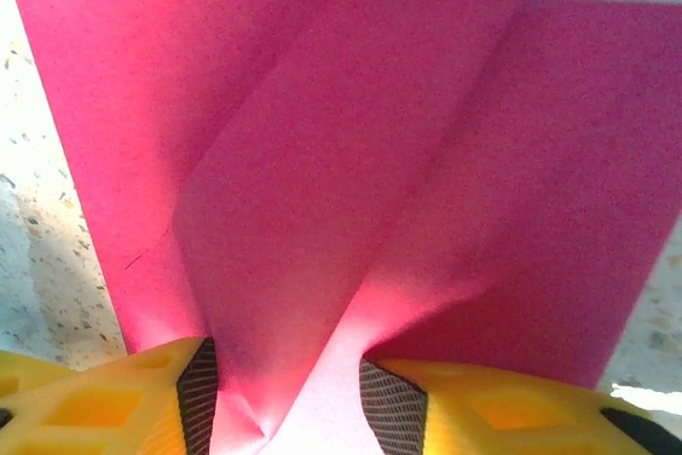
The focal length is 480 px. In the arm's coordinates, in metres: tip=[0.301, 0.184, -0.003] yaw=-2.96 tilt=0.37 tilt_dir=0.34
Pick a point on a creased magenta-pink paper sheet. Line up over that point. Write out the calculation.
Creased magenta-pink paper sheet: at (411, 157)
Going straight down, the gripper lands at: (303, 359)
Gap right in the picture ≈ 0.016 m
Gap up in the picture ≈ 0.050 m
Picture right, in the arm's axes = (cos(yaw), sin(yaw)) = (cos(-2.96), sin(-2.96)) = (-0.984, -0.181)
Picture up, in the arm's axes = (-sin(yaw), cos(yaw)) = (0.181, -0.984)
Move = gap right × picture right + gap up × picture up = 0.016 × (-0.984, -0.181) + 0.050 × (0.181, -0.984) = (-0.007, -0.052) m
Goal = tip + move = (0.301, 0.184) + (-0.007, -0.052) = (0.294, 0.132) m
Distance to move = √((-0.007)² + (-0.052)²) = 0.052 m
Already lined up (within 0.02 m)? 0.052 ≥ 0.02, so no
